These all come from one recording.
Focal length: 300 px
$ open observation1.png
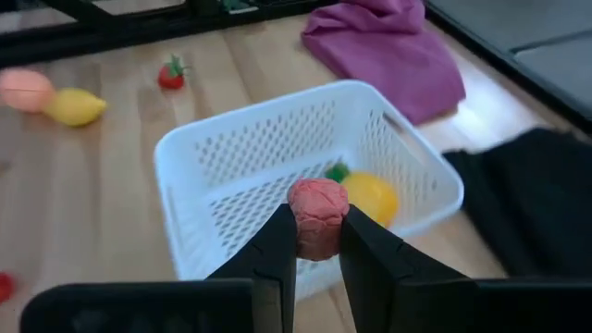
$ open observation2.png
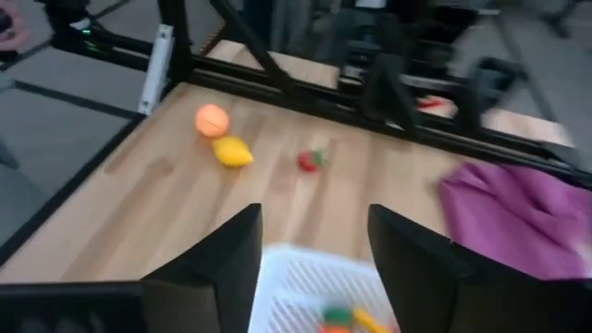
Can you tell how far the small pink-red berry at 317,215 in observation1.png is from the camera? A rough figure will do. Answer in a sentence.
It's about 9 centimetres away.
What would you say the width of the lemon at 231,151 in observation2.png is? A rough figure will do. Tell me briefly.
5 centimetres
